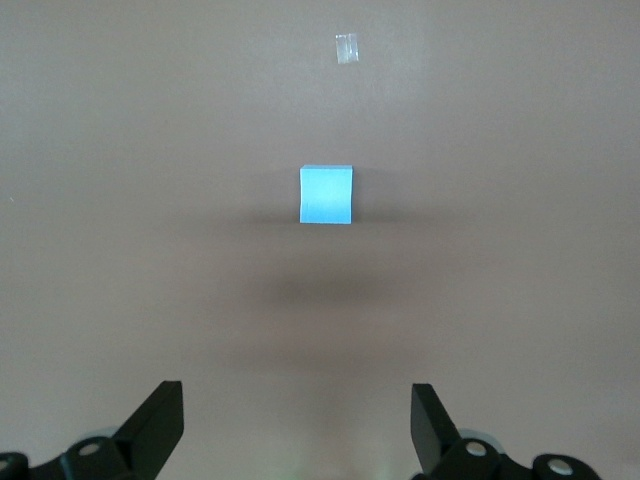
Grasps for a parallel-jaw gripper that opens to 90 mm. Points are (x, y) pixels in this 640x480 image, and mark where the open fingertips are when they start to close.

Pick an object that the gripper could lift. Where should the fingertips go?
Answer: [[294, 191], [359, 192]]

